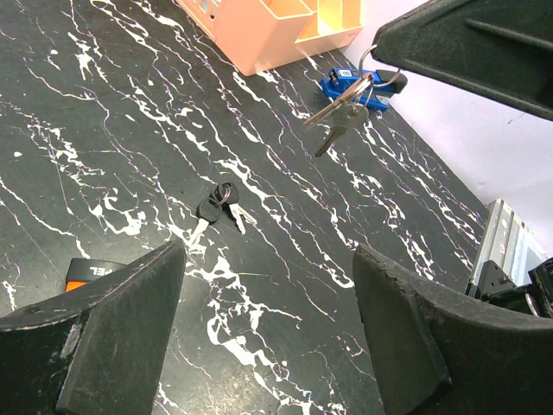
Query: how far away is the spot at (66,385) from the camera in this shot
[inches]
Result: 2.7 inches.
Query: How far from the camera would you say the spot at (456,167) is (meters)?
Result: 0.642 meters.
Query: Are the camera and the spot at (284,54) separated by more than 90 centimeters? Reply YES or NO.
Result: NO.
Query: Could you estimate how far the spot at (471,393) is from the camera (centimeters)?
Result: 6.3 centimeters.
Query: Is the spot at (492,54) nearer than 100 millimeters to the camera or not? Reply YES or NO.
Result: NO.
